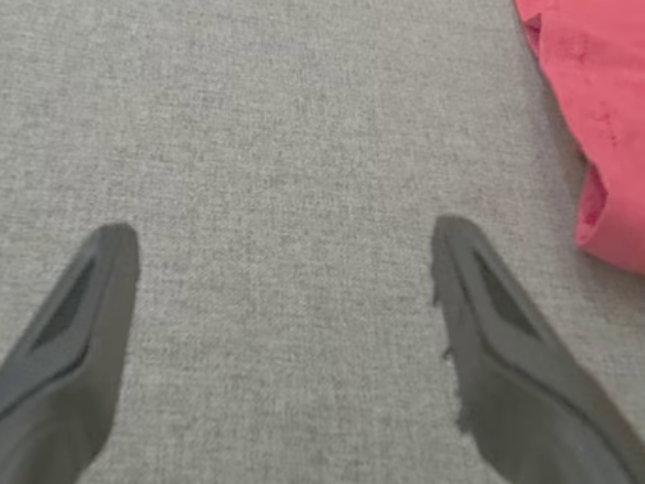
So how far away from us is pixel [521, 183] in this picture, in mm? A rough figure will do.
218 mm

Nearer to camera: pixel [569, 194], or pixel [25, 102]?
pixel [25, 102]

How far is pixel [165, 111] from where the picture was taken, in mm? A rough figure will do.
200 mm

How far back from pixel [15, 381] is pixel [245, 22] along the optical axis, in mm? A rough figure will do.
157 mm

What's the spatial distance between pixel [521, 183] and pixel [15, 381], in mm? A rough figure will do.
169 mm

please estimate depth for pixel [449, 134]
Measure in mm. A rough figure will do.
223 mm

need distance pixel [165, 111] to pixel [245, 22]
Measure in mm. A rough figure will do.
53 mm

